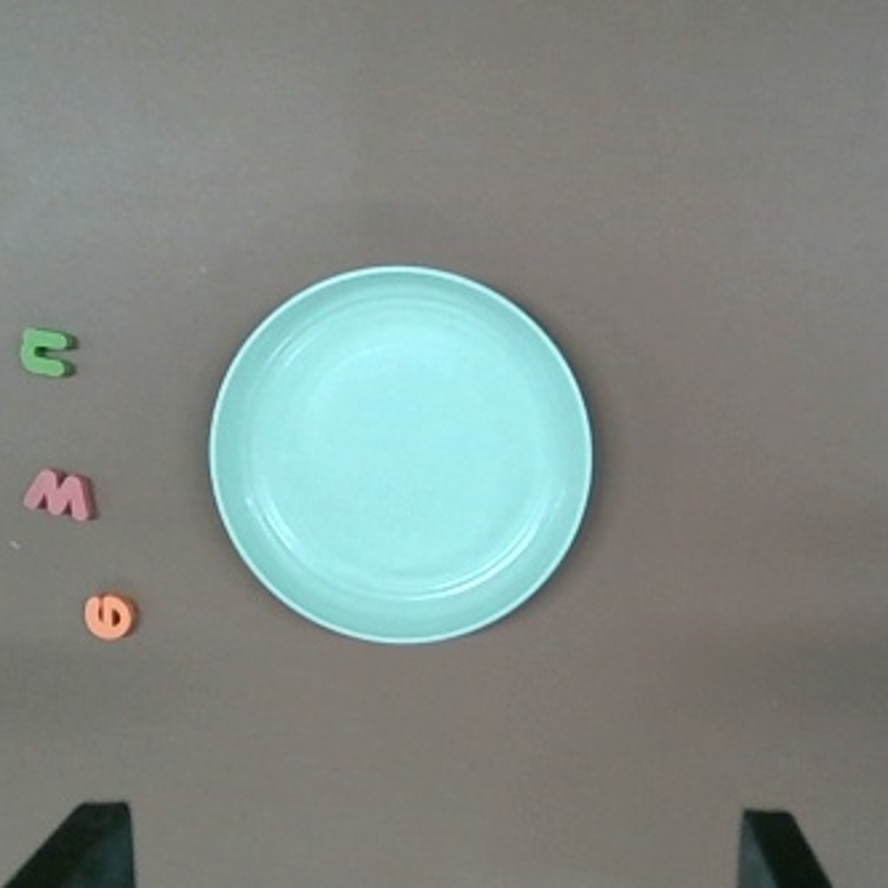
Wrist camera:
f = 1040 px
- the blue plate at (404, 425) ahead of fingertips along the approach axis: 39.3 centimeters.
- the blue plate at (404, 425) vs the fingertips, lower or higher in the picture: Higher.
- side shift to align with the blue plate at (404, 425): 4.4 centimeters to the left.
